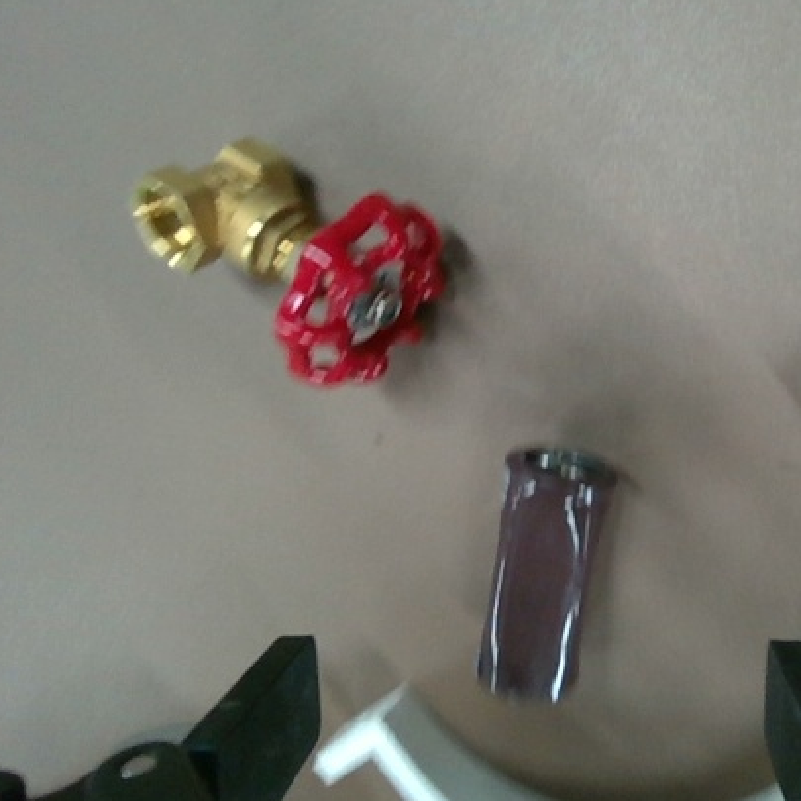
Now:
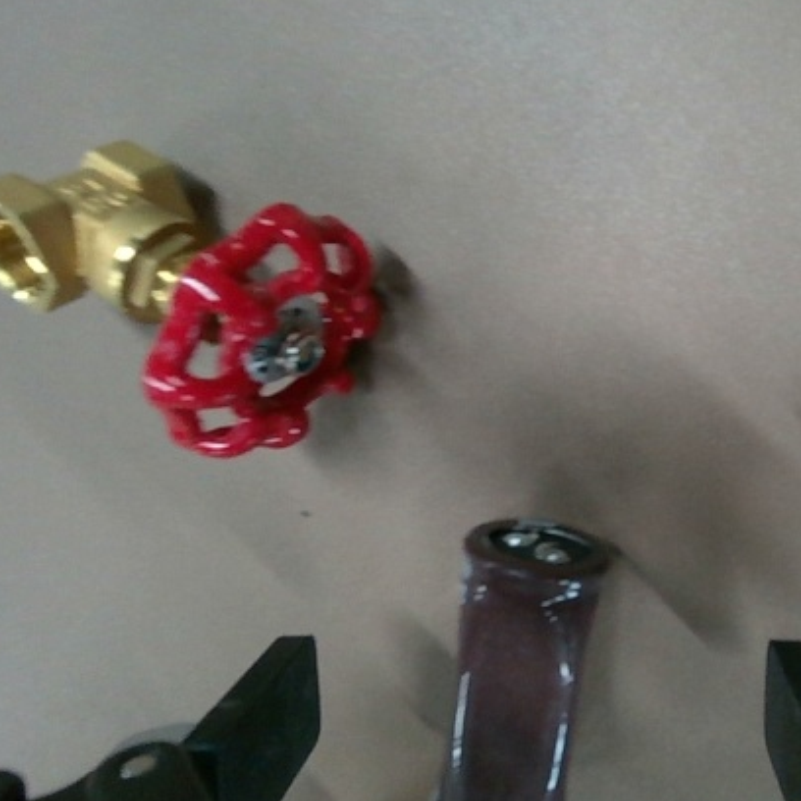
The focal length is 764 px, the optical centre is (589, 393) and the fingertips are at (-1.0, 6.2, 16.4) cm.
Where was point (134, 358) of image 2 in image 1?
[246, 312]
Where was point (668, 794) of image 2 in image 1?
[659, 669]
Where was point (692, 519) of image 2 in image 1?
[684, 449]
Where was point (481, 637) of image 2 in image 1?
[516, 533]
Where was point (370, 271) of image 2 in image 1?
[437, 246]
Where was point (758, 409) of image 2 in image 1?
[739, 362]
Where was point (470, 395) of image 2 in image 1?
[512, 346]
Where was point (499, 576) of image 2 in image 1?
[531, 486]
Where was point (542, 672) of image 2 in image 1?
[563, 561]
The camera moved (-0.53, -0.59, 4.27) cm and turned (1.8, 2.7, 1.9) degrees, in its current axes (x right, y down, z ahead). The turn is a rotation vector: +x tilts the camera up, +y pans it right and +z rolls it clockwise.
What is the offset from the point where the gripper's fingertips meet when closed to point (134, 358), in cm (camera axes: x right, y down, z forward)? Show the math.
In image 1: (246, 312)
Lens distortion: small
Corrected for the turn = (246, 312) rotated by (-1.8, -2.7, -1.9) degrees = (201, 347)
Shift in x = 201 - 134 = 67 px
Pixels from centre = 201 - 589 = -388 px
Depth = (focal length * move right - pixels from centre * move ahead) / shift = (764 * (-0.53) - (-388) * 4.27) / 67 = (-404.92 - (-1656.76)) / 67 = 1251.84 / 67 = 18.7 cm
Right of the camera = (x - centre x) * depth / focal length = (134 - 589) * 18.7 / 764 = -11.1 cm
Down from the camera = (y - centre y) * depth / focal length = (358 - 393) * 18.7 / 764 = -0.9 cm
Offset = (right, down, depth) - fingertips = (-11.1, -0.9, 18.7) - (-1.0, 6.2, 16.4) = (-10.1, -7.1, 2.3) cm
Between the fingers? no
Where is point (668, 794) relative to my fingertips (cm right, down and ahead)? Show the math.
In image 1: (659, 669)
Lens distortion: small
Corrected for the turn = (659, 669) rotated by (-1.8, -2.7, -1.9) degrees = (633, 694)
Shift in y = 694 - 794 = -100 px
Pixels from centre = 694 - 393 = 301 px
Depth = (focal length * move down - pixels from centre * move ahead) / shift = (764 * (-0.59) - 301 * 4.27) / (-100) = (-450.76 - 1285.27) / (-100) = -1736.03 / (-100) = 17.4 cm
Right of the camera = (x - centre x) * depth / focal length = (668 - 589) * 17.4 / 764 = 1.8 cm
Down from the camera = (y - centre y) * depth / focal length = (794 - 393) * 17.4 / 764 = 9.1 cm
Offset = (right, down, depth) - fingertips = (1.8, 9.1, 17.4) - (-1.0, 6.2, 16.4) = (2.8, 2.9, 1.0) cm
Between the fingers? no
